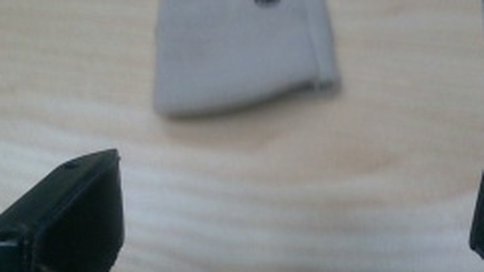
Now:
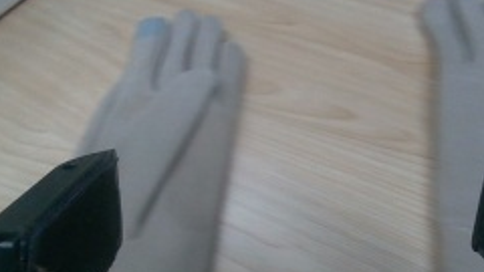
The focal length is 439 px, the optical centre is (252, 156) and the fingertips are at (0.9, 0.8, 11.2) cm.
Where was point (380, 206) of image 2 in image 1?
[114, 38]
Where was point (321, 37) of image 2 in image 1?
out of view
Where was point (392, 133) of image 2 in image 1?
out of view
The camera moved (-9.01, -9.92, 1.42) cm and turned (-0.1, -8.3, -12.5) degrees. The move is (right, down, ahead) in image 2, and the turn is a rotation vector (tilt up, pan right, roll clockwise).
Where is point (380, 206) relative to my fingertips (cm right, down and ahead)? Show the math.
In image 1: (114, 38)
Lens distortion: small
Without the rotation = (114, 38) rotated by (0.1, 8.3, 12.5) degrees = (208, 21)
Parallax in y = 21 - 206 = -185 px
Pixels from centre = 21 - 156 = -135 px
Depth = (focal length × move down - pixels from centre × move ahead) / parallax = (439 × (-9.92) - (-135) × 1.42) / (-185) = (-4354.88 - (-191.7)) / (-185) = -4163.18 / (-185) = 22.5 cm
Right of the camera = (x - centre x) × depth / focal length = (380 - 252) × 22.5 / 439 = 6.6 cm
Down from the camera = (y - centre y) × depth / focal length = (206 - 156) × 22.5 / 439 = 2.6 cm
Offset = (right, down, depth) - fingertips = (6.6, 2.6, 22.5) - (0.9, 0.8, 11.2) = (5.7, 1.8, 11.3) cm
If I closed now, would that point be between the fingertips? no
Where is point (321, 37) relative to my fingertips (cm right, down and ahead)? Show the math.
In image 1: out of view, so can't triangulate
Estimated depth ≈ 30.2 cm
Right of the camera = (x - centre x) × depth / focal length = (321 - 252) × 30.2 / 439 = 4.7 cm
Down from the camera = (y - centre y) × depth / focal length = (37 - 156) × 30.2 / 439 = -8.2 cm
Offset = (right, down, depth) - fingertips = (4.7, -8.2, 30.2) - (0.9, 0.8, 11.2) = (3.8, -9.0, 19.0) cm
If I closed now, would that point be between the fingertips? no
